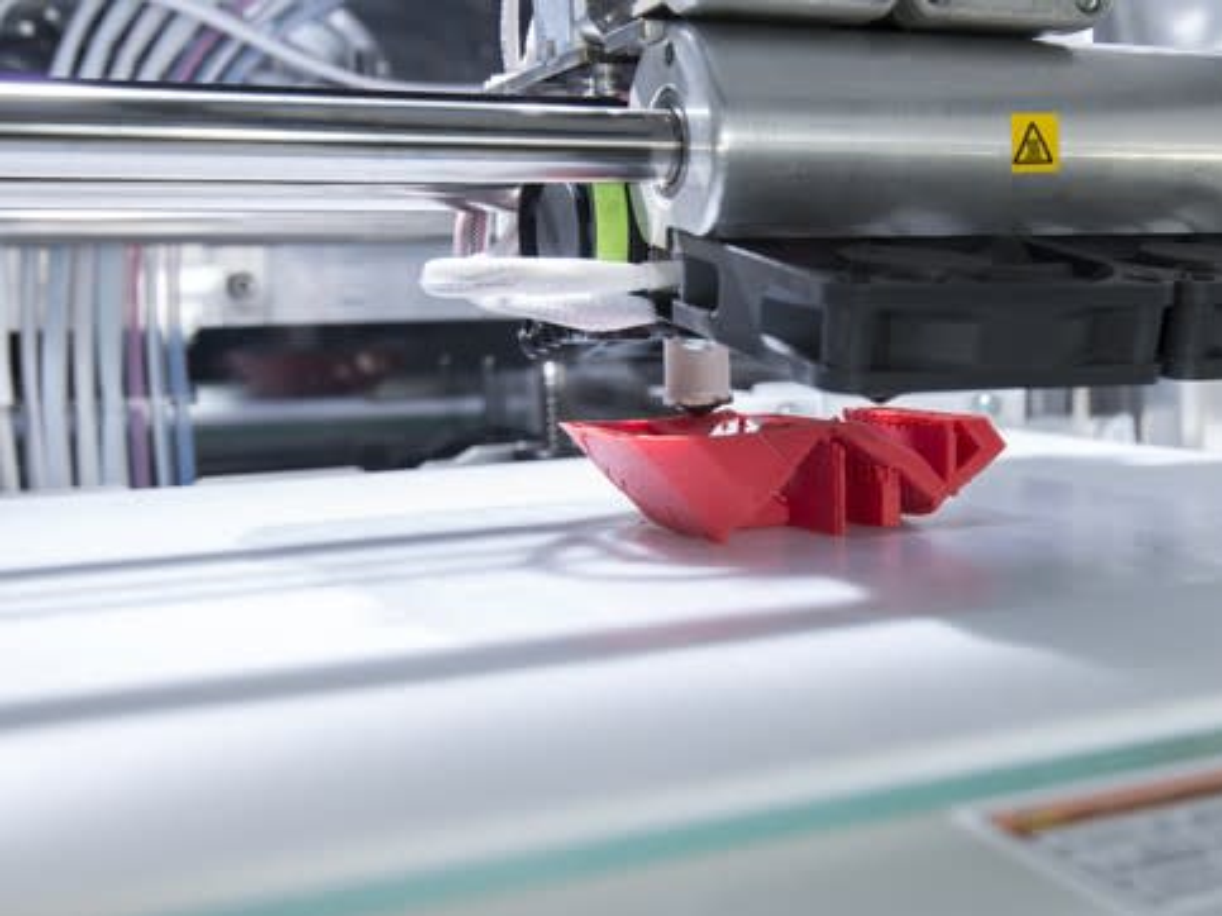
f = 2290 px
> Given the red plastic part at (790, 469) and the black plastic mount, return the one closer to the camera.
The black plastic mount.
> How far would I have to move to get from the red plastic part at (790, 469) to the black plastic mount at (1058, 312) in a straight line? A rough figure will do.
8 centimeters.
